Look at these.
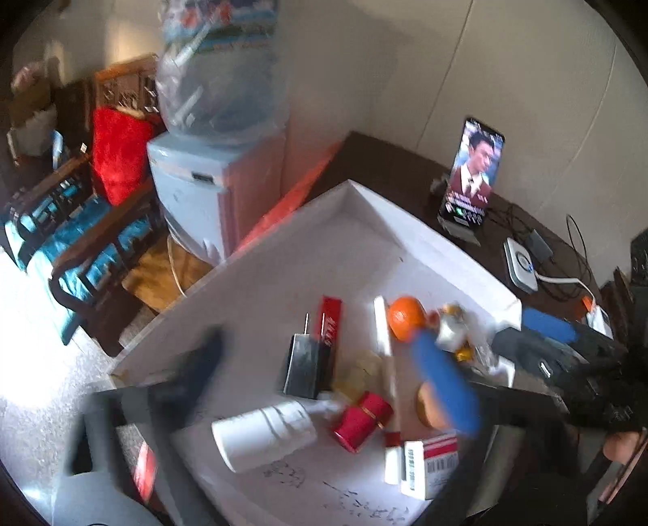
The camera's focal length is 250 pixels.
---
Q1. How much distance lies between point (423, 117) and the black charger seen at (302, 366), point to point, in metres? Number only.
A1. 0.562

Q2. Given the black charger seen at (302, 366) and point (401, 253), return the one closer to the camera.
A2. black charger seen at (302, 366)

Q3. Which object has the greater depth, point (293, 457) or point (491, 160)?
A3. point (491, 160)

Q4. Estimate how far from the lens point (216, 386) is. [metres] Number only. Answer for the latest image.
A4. 0.157

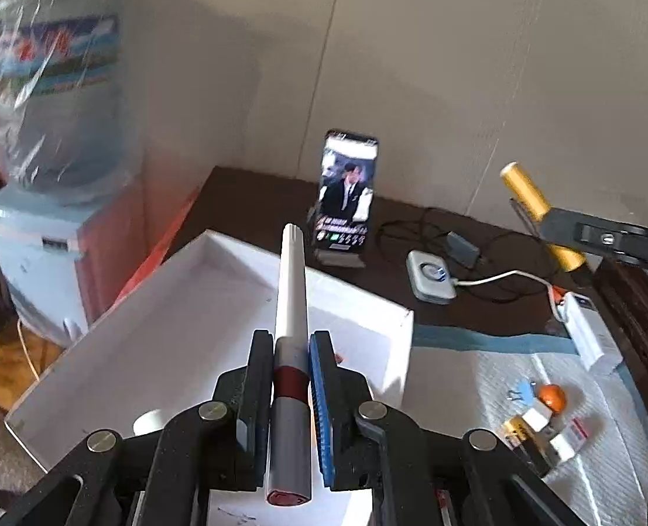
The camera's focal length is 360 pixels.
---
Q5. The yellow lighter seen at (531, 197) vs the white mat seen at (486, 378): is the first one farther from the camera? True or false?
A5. False

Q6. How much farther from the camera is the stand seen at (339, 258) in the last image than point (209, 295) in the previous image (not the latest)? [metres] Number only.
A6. 0.300

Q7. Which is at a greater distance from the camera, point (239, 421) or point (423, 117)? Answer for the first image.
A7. point (423, 117)

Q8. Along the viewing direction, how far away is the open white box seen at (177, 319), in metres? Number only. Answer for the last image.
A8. 0.336

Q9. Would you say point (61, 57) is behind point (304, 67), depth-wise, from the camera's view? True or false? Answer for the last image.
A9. False

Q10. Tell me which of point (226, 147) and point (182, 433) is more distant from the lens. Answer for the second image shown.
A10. point (226, 147)

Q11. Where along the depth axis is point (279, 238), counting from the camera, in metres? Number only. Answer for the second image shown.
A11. 0.503

